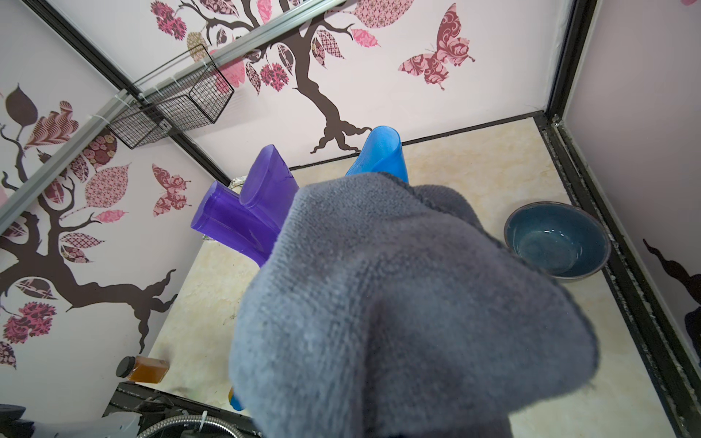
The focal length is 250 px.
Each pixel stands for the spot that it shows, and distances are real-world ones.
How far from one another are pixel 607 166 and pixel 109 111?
1.31m

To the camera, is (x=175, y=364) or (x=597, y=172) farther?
(x=175, y=364)

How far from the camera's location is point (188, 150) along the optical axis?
98.3 cm

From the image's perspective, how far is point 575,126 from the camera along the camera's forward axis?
62.5 cm

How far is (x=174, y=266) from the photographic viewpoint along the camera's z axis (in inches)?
35.72

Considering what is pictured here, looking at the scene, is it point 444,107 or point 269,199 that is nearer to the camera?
point 269,199

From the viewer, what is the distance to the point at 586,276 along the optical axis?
1.269 feet

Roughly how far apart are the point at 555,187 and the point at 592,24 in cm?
32.5

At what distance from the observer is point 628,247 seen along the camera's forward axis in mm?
472

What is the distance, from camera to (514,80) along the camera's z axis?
2.191ft

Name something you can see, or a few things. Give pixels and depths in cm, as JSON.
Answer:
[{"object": "blue-grey bowl", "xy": [532, 227], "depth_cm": 49.0}]

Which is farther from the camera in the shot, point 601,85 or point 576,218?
point 601,85

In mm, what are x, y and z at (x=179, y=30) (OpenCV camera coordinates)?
(-450, -465, 678)

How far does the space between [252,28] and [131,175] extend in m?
0.60

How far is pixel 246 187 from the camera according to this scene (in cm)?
52.0

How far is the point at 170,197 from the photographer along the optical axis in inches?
36.36

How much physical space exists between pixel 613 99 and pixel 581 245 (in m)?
0.28

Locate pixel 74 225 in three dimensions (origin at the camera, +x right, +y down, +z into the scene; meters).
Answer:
(-0.742, 0.040, 0.679)
